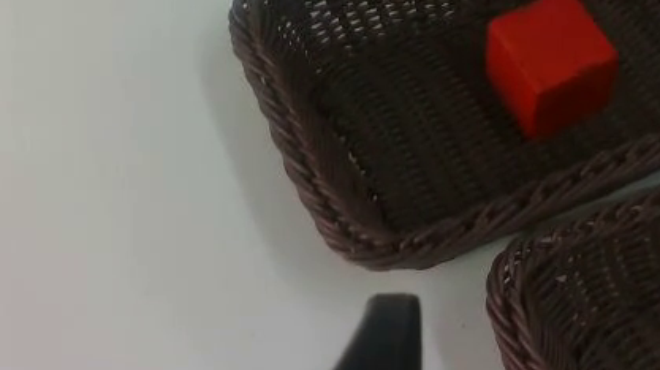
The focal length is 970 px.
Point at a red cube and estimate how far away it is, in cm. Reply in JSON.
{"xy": [551, 60], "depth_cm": 48.5}
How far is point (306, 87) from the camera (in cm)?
53.2
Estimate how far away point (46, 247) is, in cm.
50.6
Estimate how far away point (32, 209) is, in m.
0.519
